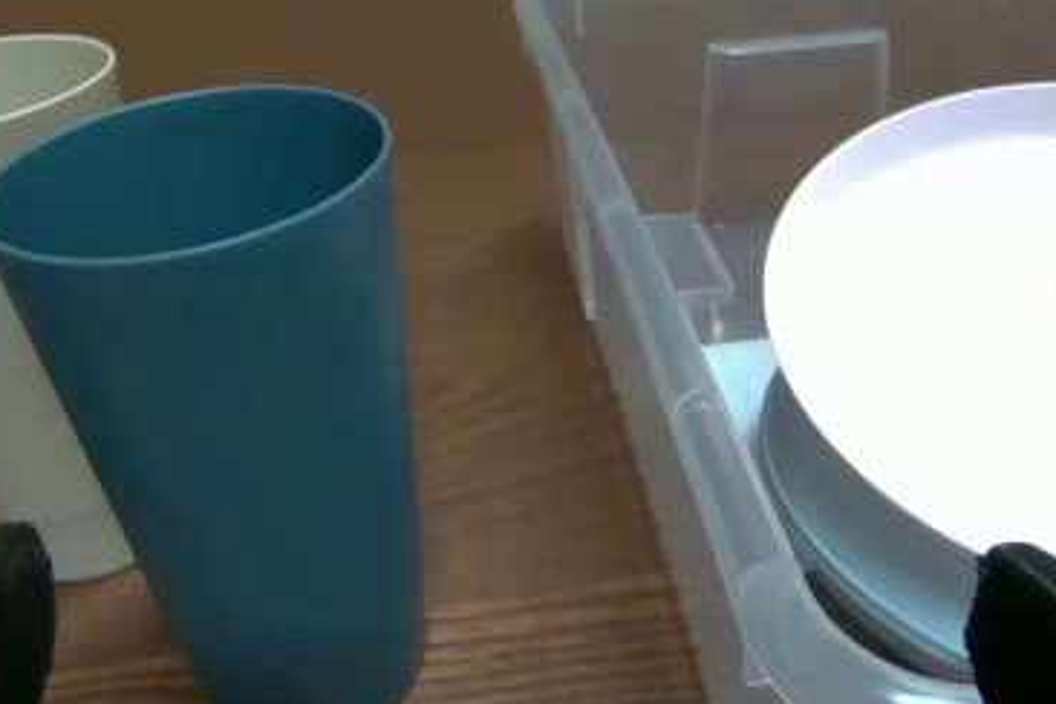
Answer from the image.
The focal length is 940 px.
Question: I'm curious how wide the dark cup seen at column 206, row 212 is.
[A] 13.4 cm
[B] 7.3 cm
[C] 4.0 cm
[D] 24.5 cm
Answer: B

